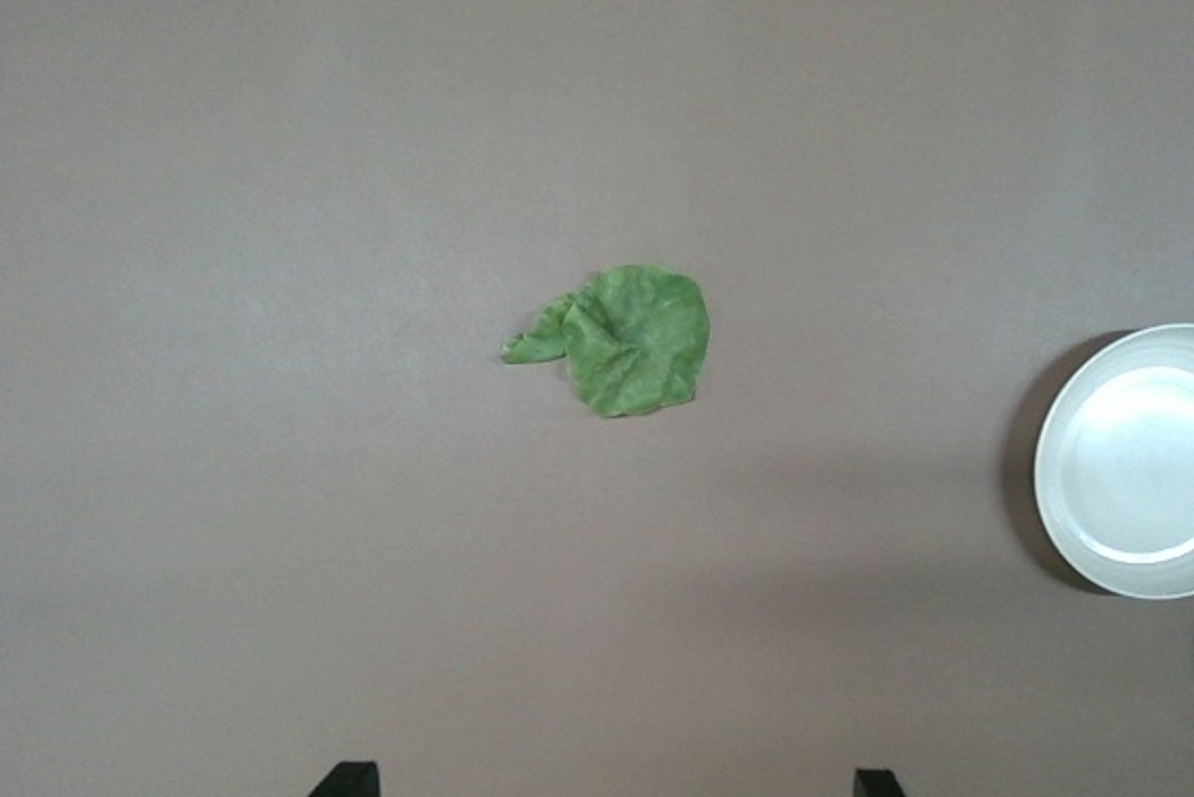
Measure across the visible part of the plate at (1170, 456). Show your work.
True size ≈ 19.8 cm
Edge pixels: (1171, 326), (1171, 597)
Size in the image = 597 − 326 = 271 px
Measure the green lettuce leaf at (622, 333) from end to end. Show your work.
True size ≈ 11.1 cm
Edge pixels: (560, 298), (699, 377)
Size in the image = √((699 − 560)² + (377 − 298)²) = 160 px
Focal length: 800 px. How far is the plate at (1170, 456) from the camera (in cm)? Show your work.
Depth = focal length × true size ÷ size in the image = 800 × 19.8 ÷ 271 = 58.5 cm
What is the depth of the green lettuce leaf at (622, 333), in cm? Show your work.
Depth = focal length × true size ÷ size in the image = 800 × 11.1 ÷ 160 = 55.5 cm
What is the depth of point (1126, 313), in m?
0.58
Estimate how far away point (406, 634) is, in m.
0.59
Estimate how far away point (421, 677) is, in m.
0.60
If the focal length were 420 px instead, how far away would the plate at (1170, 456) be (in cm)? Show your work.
Depth = focal length × true size ÷ size in the image = 420 × 19.8 ÷ 271 = 30.7 cm
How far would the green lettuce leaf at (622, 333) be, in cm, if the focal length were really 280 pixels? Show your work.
Depth = focal length × true size ÷ size in the image = 280 × 11.1 ÷ 160 = 19.4 cm
